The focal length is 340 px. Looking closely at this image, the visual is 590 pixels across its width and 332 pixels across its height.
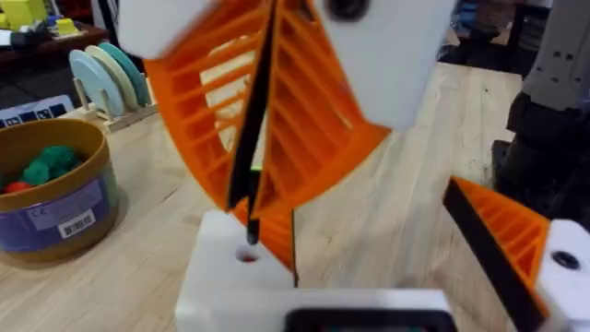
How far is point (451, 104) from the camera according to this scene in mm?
662

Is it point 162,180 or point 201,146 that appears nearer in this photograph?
point 201,146

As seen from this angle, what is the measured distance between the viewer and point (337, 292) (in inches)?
3.38

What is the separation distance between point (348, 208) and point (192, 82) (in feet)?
1.049

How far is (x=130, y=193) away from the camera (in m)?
0.432

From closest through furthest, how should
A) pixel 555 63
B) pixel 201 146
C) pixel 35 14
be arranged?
pixel 201 146, pixel 555 63, pixel 35 14

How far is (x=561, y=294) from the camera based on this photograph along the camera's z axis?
12.2cm

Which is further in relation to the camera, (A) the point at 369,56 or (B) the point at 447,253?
(B) the point at 447,253

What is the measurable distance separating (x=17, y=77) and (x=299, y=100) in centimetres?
162.2

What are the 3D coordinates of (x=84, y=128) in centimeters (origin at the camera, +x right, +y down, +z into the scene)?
(-23.8, -4.7, 38.4)

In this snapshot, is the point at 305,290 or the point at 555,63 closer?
the point at 305,290

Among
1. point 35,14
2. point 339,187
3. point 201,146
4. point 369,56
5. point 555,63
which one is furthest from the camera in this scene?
point 35,14

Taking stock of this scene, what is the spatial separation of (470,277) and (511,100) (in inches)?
19.75

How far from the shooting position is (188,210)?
408 millimetres

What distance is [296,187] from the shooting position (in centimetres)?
12.3

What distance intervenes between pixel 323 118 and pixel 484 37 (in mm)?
1838

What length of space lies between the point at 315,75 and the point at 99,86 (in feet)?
1.753

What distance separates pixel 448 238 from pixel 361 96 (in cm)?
33.9

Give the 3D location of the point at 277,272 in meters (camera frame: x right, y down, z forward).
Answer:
(-0.005, 0.033, 0.109)

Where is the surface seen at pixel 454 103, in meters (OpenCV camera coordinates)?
(0.320, -0.130, 0.666)

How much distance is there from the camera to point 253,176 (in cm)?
14.2

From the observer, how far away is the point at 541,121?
14.02 inches

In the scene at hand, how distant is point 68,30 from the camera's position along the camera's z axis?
1.406 m
